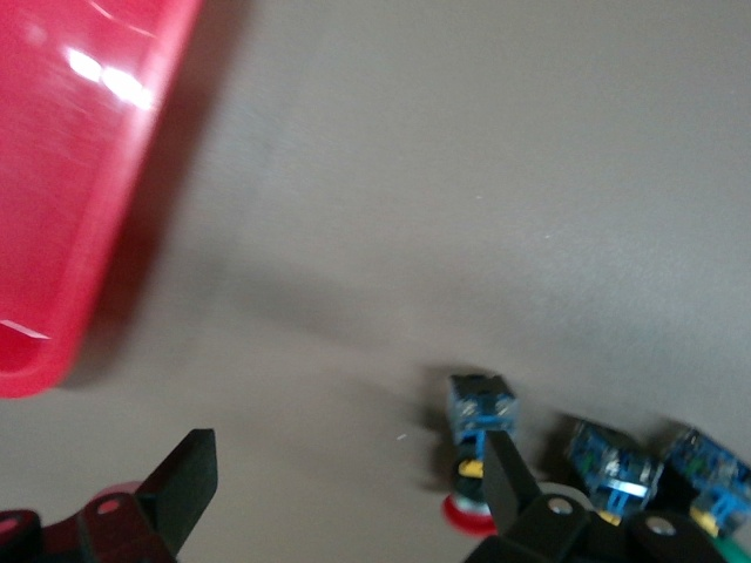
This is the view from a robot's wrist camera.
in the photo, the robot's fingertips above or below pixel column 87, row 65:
Below
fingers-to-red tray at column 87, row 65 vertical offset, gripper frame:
Up by 6.7 inches
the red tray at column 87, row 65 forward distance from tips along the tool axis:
3.3 inches
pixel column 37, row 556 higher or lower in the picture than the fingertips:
Lower
